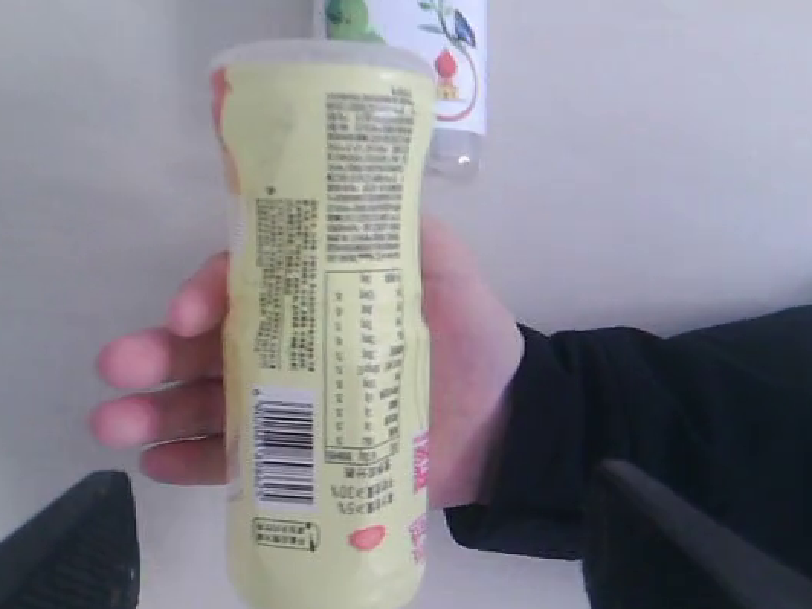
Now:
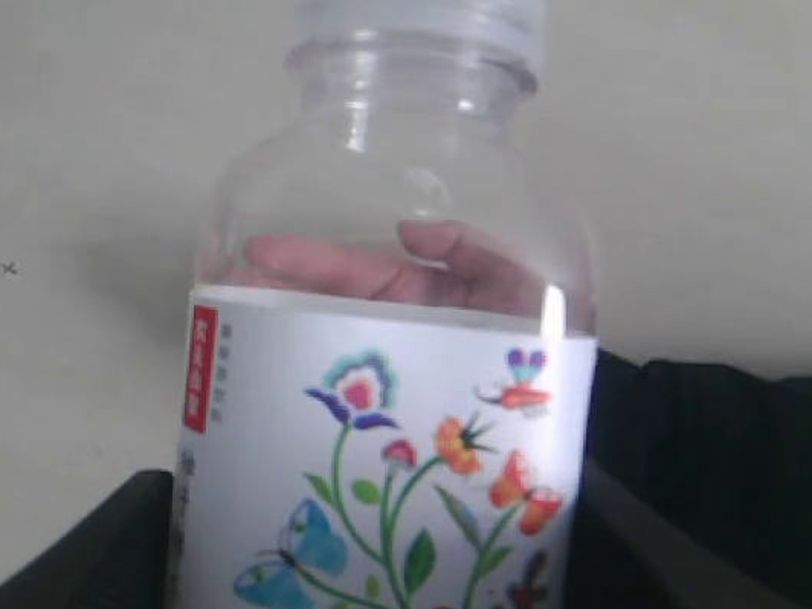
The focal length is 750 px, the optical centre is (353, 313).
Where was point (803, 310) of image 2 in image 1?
[656, 249]
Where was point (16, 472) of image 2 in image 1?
out of view
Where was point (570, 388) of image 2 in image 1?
moved
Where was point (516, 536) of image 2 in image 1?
moved
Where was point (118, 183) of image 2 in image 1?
out of view
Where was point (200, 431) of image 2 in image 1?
moved
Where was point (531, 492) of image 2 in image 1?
moved
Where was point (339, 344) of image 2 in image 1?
moved
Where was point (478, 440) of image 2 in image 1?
out of view
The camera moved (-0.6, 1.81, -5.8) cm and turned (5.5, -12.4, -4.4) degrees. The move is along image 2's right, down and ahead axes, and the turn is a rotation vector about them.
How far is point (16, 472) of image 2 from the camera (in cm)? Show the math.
Match in image 1: out of view, so can't triangulate
Estimated depth ~ 39.0 cm
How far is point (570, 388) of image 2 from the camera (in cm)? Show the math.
Match in image 1: it moved, so can't triangulate
Estimated depth ~ 9.4 cm
